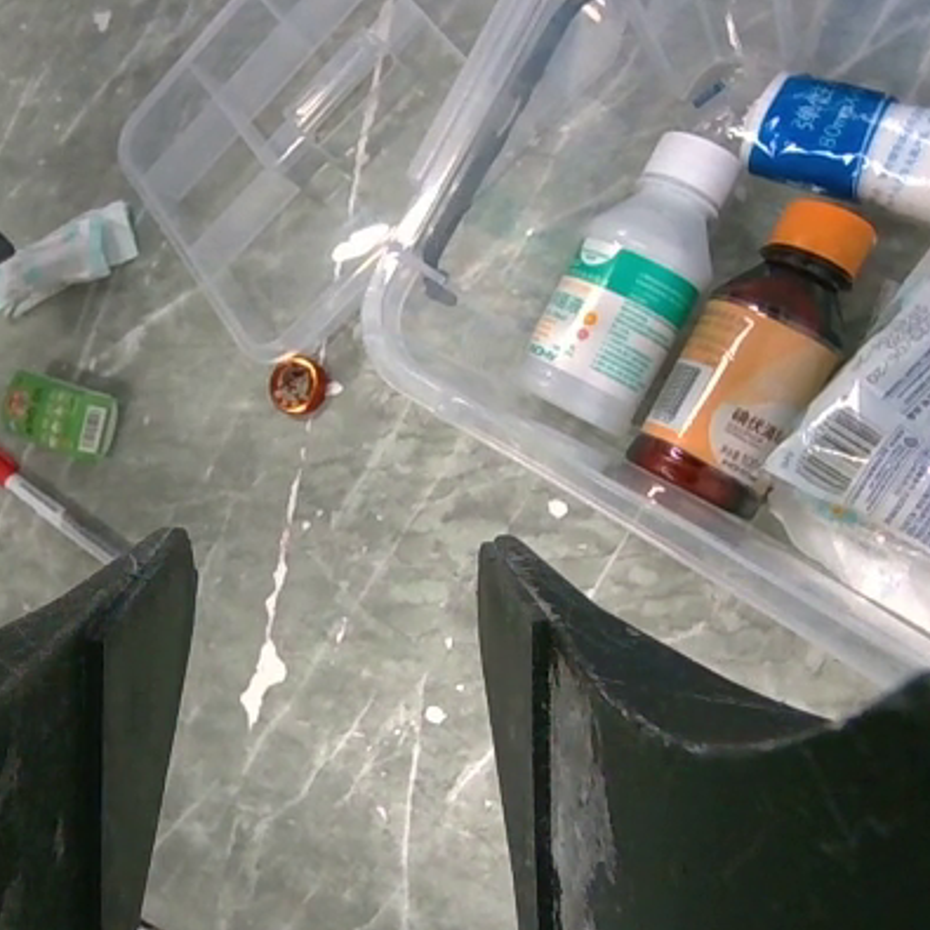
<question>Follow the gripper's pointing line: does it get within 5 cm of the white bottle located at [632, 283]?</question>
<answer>No.</answer>
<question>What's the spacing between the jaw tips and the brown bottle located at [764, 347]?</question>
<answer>18.3 cm.</answer>
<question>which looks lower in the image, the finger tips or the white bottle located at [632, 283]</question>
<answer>The finger tips.</answer>
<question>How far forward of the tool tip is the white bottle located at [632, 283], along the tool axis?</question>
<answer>14.8 cm.</answer>
